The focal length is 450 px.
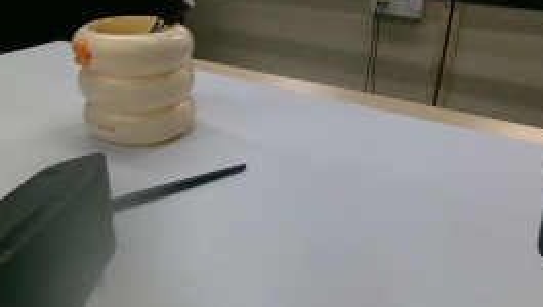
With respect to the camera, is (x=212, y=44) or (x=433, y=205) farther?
(x=212, y=44)

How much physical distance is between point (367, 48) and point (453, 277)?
4.561 feet

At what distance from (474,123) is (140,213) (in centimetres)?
40.3

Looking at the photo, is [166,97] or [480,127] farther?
[480,127]

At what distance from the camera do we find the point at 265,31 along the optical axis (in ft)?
5.668

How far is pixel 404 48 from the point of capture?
4.936 feet

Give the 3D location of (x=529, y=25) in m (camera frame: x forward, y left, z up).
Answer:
(1.328, -0.797, 0.395)

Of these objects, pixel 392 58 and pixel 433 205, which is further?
pixel 392 58

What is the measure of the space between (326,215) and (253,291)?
0.086 meters

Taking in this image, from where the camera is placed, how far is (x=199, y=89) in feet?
1.765

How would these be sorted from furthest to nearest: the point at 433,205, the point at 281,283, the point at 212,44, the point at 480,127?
the point at 212,44
the point at 480,127
the point at 433,205
the point at 281,283

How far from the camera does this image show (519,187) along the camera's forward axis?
1.152 feet

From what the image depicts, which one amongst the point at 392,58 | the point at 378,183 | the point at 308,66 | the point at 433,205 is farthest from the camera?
the point at 308,66

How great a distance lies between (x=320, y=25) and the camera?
1607 millimetres

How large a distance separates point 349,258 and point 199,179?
0.133m

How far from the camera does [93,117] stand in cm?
39.3

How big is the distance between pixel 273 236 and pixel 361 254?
0.057 meters

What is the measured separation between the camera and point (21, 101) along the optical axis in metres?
0.491

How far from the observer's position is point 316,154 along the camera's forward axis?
39.4 centimetres

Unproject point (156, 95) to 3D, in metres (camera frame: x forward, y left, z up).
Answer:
(0.378, 0.097, 0.050)

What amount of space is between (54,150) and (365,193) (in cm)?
26.6

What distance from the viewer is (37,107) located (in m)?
0.476

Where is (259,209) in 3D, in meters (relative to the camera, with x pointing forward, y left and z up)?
(0.317, 0.008, -0.040)
